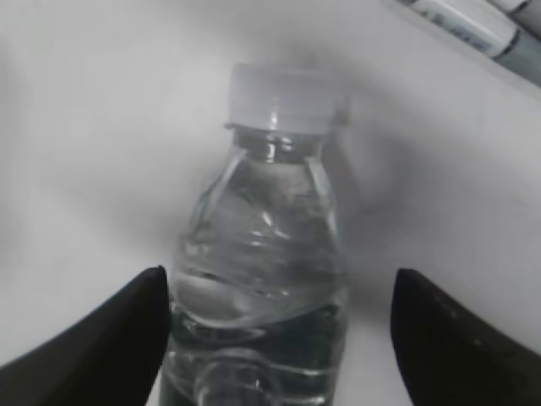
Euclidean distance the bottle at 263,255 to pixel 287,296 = 1.6 cm
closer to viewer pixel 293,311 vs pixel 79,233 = Pixel 293,311
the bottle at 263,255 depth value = 13.9 cm
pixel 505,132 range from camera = 15.0 cm
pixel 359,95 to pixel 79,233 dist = 11.8 cm
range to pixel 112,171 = 15.6 cm
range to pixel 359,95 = 14.7 cm
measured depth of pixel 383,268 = 16.4 cm
